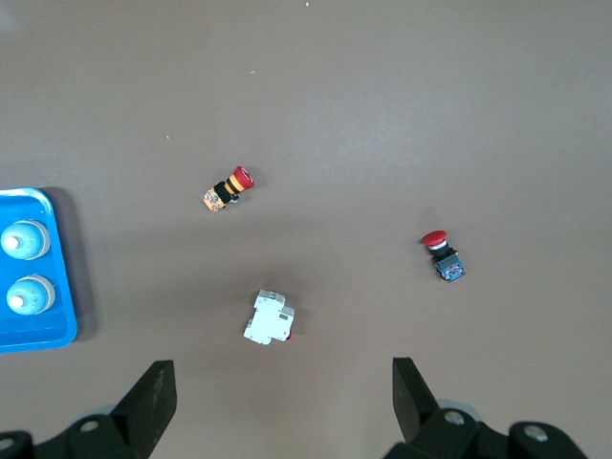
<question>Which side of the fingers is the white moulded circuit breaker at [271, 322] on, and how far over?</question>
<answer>left 44 mm</answer>
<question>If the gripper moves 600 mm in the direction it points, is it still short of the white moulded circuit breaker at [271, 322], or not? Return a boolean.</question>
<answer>false</answer>
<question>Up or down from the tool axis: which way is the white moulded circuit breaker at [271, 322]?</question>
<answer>down</answer>
